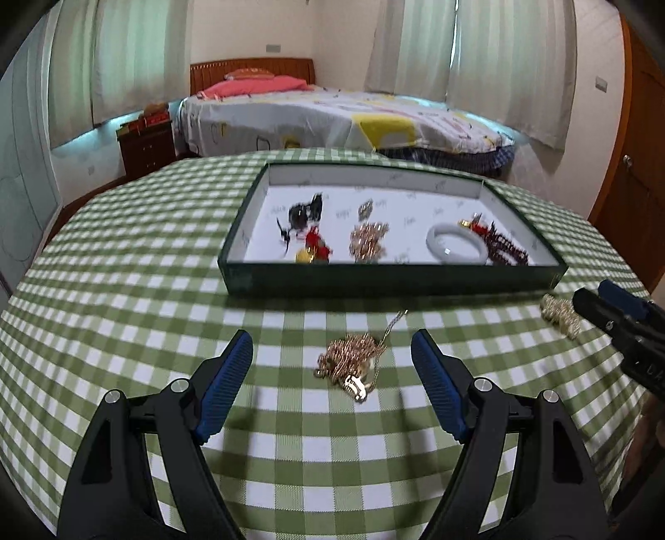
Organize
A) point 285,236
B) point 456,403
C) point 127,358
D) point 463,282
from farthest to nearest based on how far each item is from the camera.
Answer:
point 285,236 > point 463,282 > point 127,358 > point 456,403

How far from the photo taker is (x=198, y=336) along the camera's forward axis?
6.05 inches

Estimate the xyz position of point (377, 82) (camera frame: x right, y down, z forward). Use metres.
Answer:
(0.376, -1.577, 1.742)

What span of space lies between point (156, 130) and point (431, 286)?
6.988 feet

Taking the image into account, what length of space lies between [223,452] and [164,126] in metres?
2.143

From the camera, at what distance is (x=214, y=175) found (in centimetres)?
37.1

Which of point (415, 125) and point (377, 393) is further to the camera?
point (415, 125)

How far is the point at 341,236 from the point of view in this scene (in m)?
0.249

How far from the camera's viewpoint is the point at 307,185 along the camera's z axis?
0.334m

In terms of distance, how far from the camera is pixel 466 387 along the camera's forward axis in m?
0.070

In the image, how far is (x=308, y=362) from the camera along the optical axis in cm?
14.8

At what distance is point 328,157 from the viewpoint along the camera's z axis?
0.442 metres

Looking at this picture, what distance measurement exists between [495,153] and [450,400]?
157.5 centimetres

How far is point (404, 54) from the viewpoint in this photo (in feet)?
4.602

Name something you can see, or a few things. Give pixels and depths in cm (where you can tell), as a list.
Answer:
- white bangle (457,247)
- tangled gold necklace (352,361)
- wooden door (636,187)
- dark green tray (387,285): 17.9 cm
- pearl necklace (561,312)

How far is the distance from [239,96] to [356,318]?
74.88 inches

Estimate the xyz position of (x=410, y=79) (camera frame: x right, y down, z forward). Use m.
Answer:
(0.587, -1.438, 1.499)
